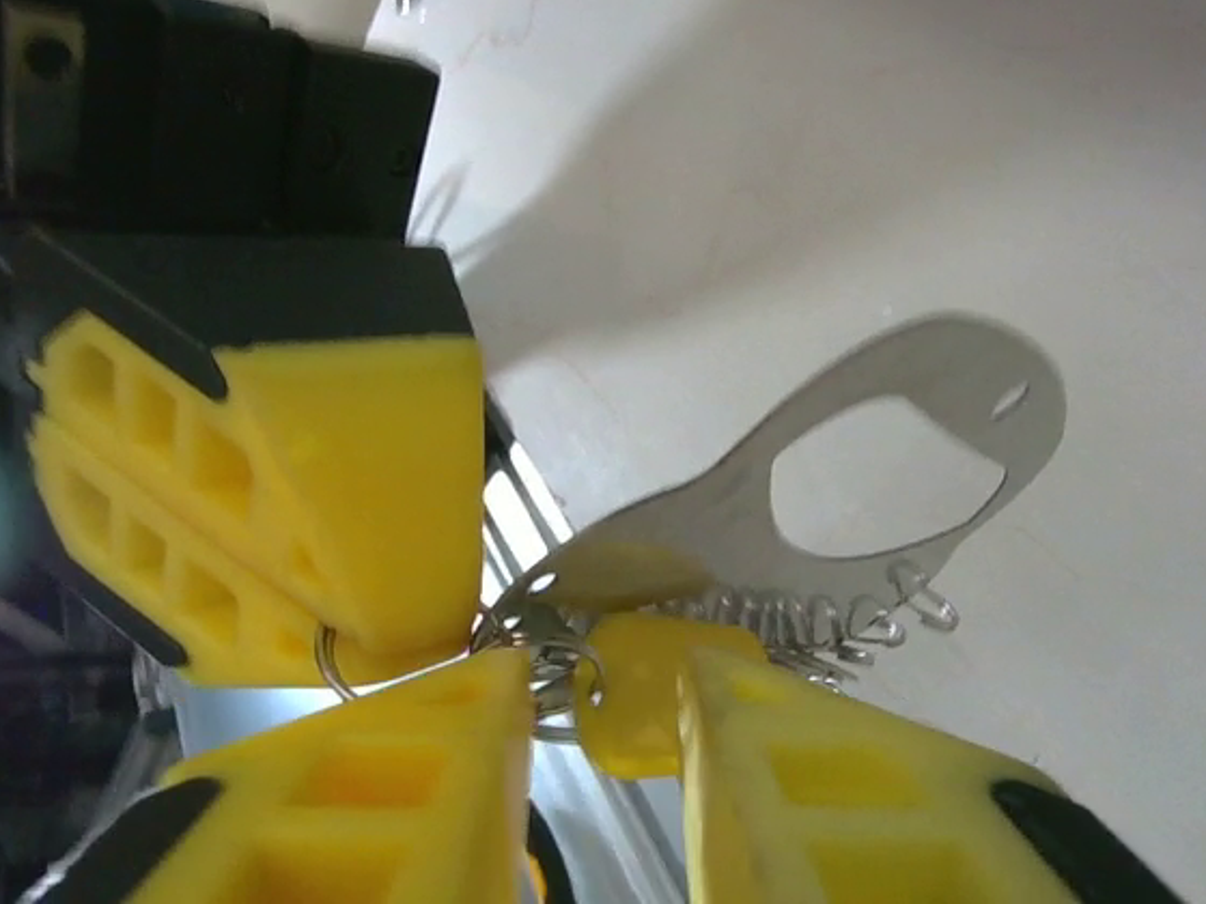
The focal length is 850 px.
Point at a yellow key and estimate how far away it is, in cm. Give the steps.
Pixel: (629, 719)
Edges: (590, 758), (697, 623)
Apparent span = √((697 − 590)² + (758 − 623)²) = 172 px
True span ≈ 2.1 cm
Depth = focal length × true span ÷ apparent span = 850 × 2.1 ÷ 172 = 10.4 cm
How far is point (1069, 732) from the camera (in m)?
0.226
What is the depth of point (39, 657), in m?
2.467
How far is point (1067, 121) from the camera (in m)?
0.246
